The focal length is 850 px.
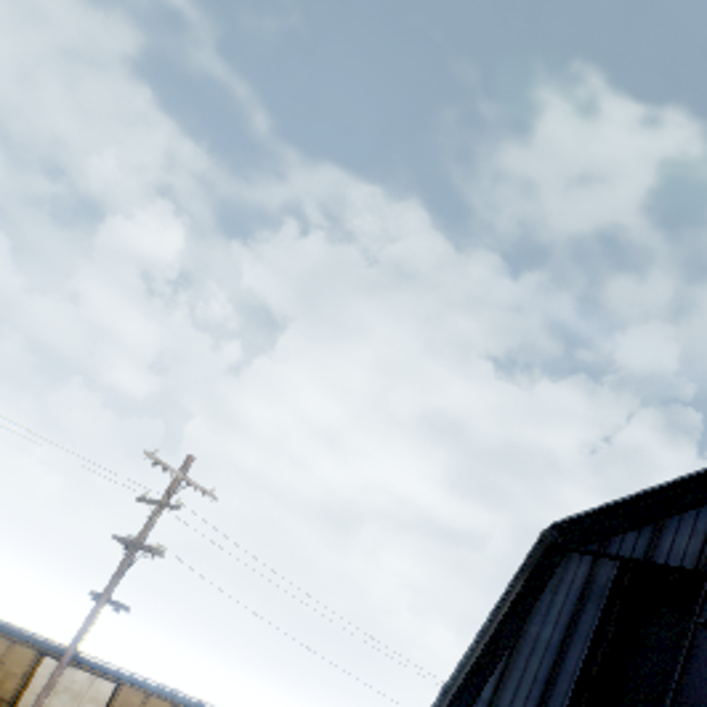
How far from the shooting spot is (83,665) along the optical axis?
2720 cm

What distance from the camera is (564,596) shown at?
1875cm

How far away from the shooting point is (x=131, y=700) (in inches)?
1073

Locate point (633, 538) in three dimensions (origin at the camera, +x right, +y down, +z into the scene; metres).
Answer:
(6.43, 4.25, 18.38)

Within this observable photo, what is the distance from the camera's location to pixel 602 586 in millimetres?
18214

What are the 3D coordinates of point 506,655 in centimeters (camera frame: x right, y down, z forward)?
(362, 699, 1893)

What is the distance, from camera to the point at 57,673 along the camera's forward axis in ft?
65.9

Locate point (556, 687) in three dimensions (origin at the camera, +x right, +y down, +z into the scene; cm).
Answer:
(444, 720, 1748)

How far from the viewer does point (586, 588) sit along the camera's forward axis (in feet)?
60.6

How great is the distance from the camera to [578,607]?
1833 cm

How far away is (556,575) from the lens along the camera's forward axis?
19281mm

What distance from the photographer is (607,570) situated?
723 inches
